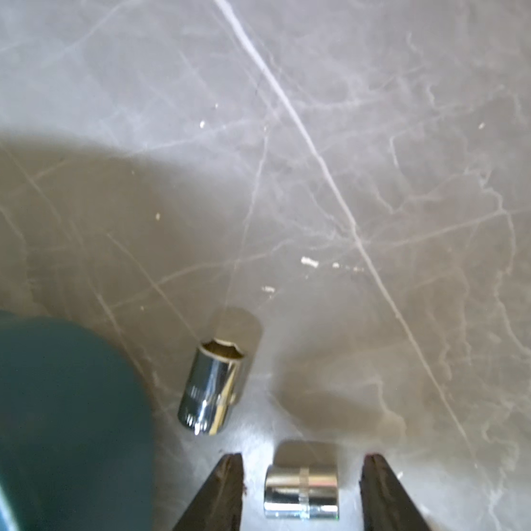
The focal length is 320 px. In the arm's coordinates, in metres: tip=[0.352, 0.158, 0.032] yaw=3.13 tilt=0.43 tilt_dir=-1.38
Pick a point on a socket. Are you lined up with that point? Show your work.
Socket: pixel (302, 492)
Going straight down, the gripper lands at: (300, 429)
Offset right in the image ≈ 0.001 m
Offset up in the image ≈ -0.018 m
Image right, in the arm's axes = (cos(yaw), sin(yaw)) = (cos(3.13), sin(3.13)) = (-1.000, 0.012)
Image up, in the arm's axes = (-sin(yaw), cos(yaw)) = (-0.012, -1.000)
Move = offset right * image right + offset up * image up = 0.001 * (-1.000, 0.012) + (-0.018) * (-0.012, -1.000) = (-0.001, 0.018) m
New position = tip + move = (0.352, 0.158) + (-0.001, 0.018) = (0.351, 0.176) m
Length of the move = sqrt((-0.001)^2 + 0.018^2) = 0.018 m
Lined up (within 0.02 m)? 0.018 < 0.02, so yes
